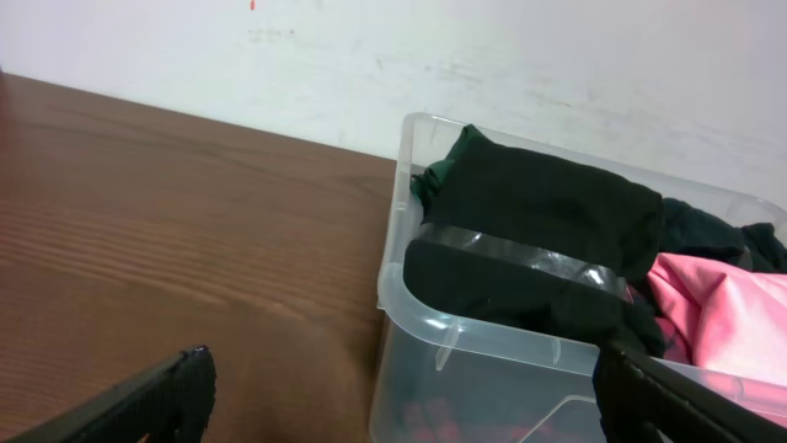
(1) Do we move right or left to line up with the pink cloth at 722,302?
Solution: Right.
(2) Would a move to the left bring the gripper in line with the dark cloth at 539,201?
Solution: No.
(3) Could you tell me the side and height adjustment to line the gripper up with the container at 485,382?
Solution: Right by 4.1 cm; down by 7.4 cm.
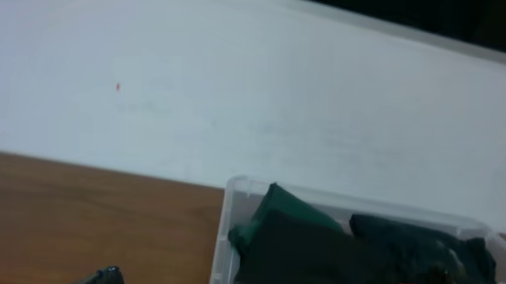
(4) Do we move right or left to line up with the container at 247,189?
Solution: Left.
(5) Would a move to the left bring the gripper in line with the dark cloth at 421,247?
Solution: No.
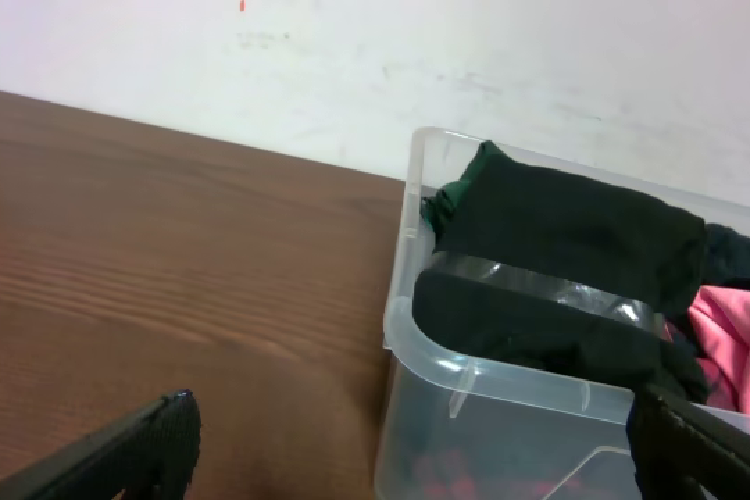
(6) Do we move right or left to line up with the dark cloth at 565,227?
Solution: Right.
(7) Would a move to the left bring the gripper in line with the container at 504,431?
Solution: No.
